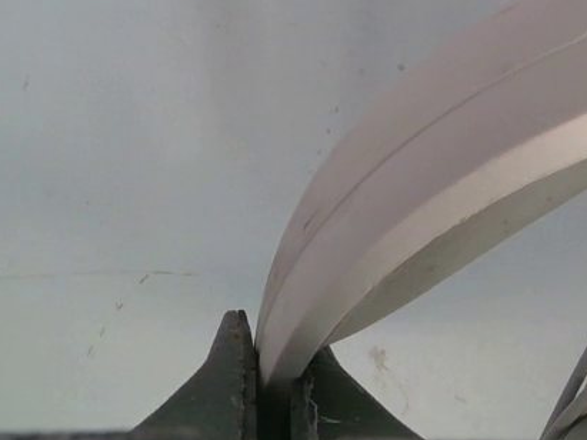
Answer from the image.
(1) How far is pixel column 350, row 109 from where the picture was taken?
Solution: 15.2 in.
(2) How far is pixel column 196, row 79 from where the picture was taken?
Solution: 14.4 in.
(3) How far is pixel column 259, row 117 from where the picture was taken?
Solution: 14.5 in.
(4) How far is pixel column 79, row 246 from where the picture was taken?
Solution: 12.6 in.
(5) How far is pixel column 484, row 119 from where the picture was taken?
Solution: 3.4 in.
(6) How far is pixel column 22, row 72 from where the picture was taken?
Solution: 13.3 in.
